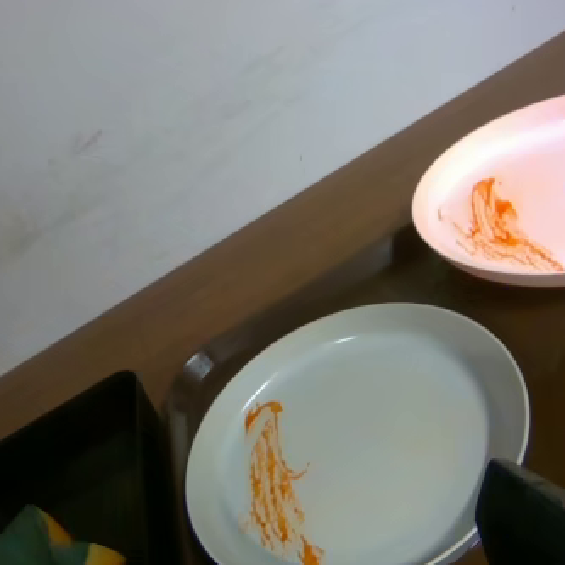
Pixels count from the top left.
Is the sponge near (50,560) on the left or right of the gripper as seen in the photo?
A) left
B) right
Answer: A)
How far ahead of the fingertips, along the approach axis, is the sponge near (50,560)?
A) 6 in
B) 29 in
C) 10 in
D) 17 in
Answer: A)
